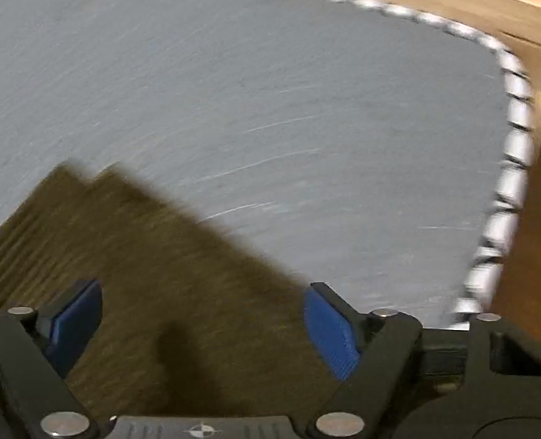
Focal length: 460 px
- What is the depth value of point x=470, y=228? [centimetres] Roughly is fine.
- 25 centimetres
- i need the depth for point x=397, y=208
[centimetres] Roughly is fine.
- 27 centimetres
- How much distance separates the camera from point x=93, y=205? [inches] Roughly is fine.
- 10 inches
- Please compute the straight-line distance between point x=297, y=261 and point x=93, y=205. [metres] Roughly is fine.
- 0.12 metres
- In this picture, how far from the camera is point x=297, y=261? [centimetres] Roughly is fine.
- 25 centimetres
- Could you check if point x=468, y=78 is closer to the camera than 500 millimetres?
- yes
